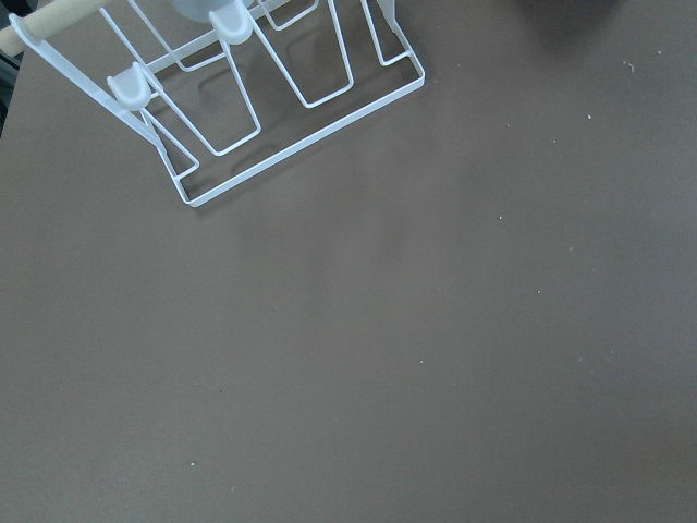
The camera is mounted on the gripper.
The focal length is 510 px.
**Question:** How far from the surface at column 592, row 286 is the surface at column 345, row 379, in inches? Leave out the unit.
**Answer:** 8.2

**Question:** Could you work out the distance between the surface at column 418, row 252 and the surface at column 607, row 315, in inches? Leave out the unit.
**Answer:** 6.1

**Question:** Give the depth of the surface at column 592, row 286 relative to the camera. Measure in inches. Leave out the unit.
**Answer:** 15.7

